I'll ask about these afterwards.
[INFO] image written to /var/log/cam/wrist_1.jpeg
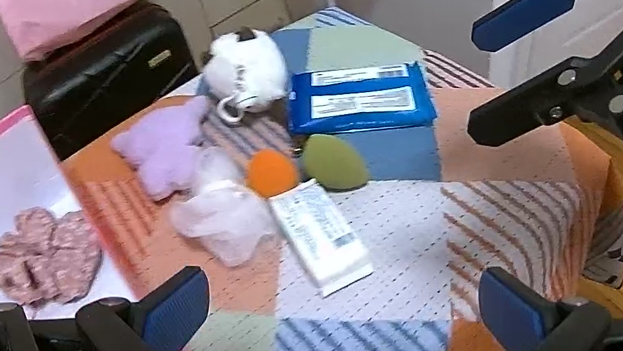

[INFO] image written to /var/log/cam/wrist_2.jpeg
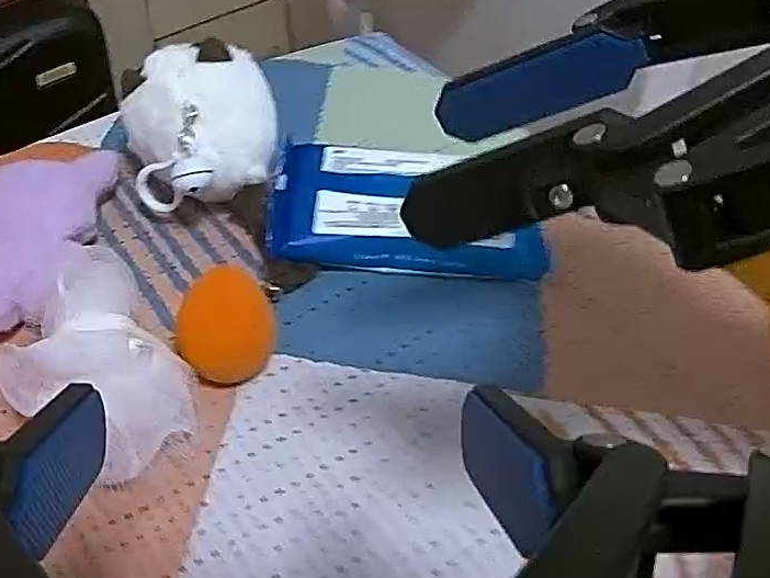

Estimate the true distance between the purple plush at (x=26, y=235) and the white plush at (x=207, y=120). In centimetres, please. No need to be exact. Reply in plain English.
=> distance from the purple plush at (x=26, y=235) to the white plush at (x=207, y=120) is roughly 10 cm
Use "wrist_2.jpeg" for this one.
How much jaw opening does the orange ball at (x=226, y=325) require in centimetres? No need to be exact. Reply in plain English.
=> The estimated width of the orange ball at (x=226, y=325) is 4 cm.
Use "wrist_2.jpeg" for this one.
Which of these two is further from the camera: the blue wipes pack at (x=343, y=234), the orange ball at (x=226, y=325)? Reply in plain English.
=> Of the blue wipes pack at (x=343, y=234) and the orange ball at (x=226, y=325), the one with the larger depth is the blue wipes pack.
